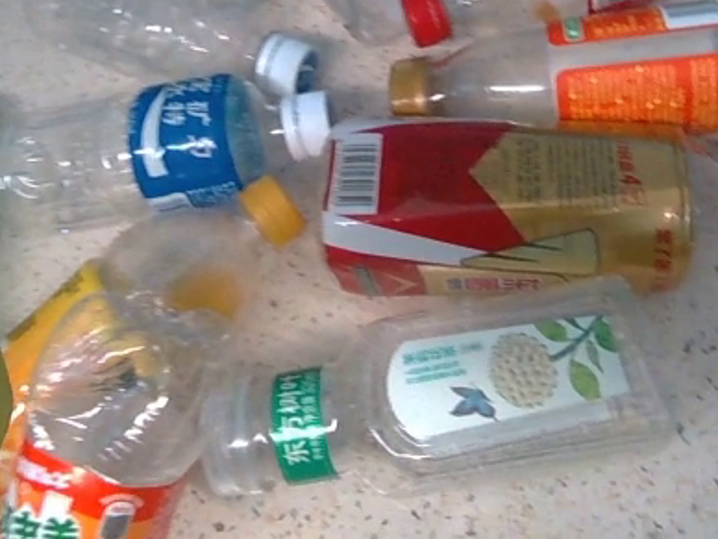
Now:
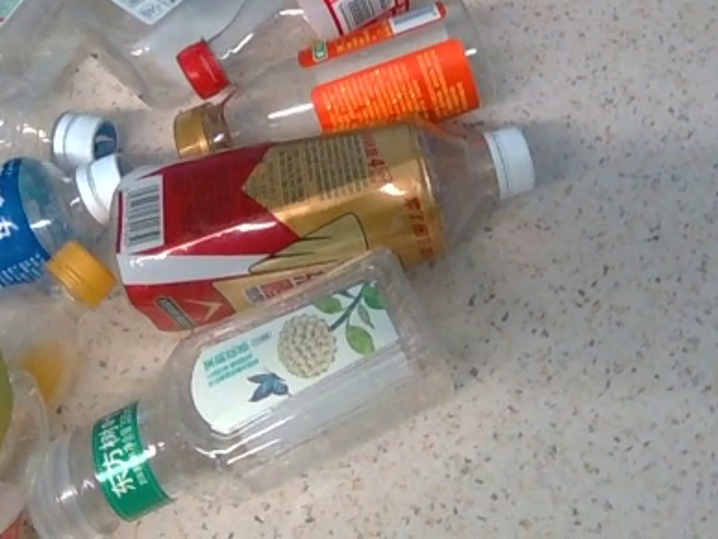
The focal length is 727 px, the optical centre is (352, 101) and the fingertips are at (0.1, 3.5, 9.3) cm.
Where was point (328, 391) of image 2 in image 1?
[538, 427]
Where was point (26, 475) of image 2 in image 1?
[203, 411]
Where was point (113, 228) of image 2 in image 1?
[318, 177]
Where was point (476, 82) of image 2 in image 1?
out of view
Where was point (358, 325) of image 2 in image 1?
[584, 363]
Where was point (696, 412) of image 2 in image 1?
out of view
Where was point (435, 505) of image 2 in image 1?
out of view
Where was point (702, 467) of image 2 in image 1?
out of view
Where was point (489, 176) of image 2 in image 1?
out of view
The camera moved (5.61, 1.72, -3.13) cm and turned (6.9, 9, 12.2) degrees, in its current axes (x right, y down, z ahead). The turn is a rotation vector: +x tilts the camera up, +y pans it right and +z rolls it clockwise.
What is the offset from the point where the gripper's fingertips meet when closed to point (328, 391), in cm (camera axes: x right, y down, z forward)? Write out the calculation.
In image 1: (538, 427)
Lens distortion: small
Without the rotation = (538, 427) rotated by (-6.9, -9, -12.2) degrees = (503, 487)
Disparity in x = 503 - 328 = 175 px
Pixels from centre = 503 - 352 = 151 px
Depth = (focal length · move right - pixels from centre · move ahead) / disparity = (727 · 5.61 - 151 · (-3.13)) / 175 = (4078.47 - (-472.63)) / 175 = 4551.1 / 175 = 26.0 cm
Right of the camera = (x - centre x) · depth / focal length = (328 - 352) · 26.0 / 727 = -0.9 cm
Down from the camera = (y - centre y) · depth / focal length = (391 - 101) · 26.0 / 727 = 10.4 cm
From the fingertips = (right, down, depth) - fingertips = (-0.9, 10.4, 26.0) - (0.1, 3.5, 9.3) = (-1.0, 6.9, 16.7) cm
Between the fingers? no
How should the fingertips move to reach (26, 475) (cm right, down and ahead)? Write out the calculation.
In image 1: (203, 411)
Lens distortion: small
Without the rotation = (203, 411) rotated by (-6.9, -9, -12.2) degrees = (154, 576)
Disparity in x = 154 - 26 = 128 px
Pixels from centre = 154 - 352 = -198 px
Depth = (focal length · move right - pixels from centre · move ahead) / disparity = (727 · 5.61 - (-198) · (-3.13)) / 128 = (4078.47 - 619.74) / 128 = 3458.73 / 128 = 27.0 cm
Right of the camera ≈ -12.3 cm
Down from the camera ≈ 14.0 cm
From the fingertips = (right, down, depth) - fingertips = (-12.3, 14.0, 27.0) - (0.1, 3.5, 9.3) = (-12.4, 10.5, 17.7) cm
Between the fingers? no
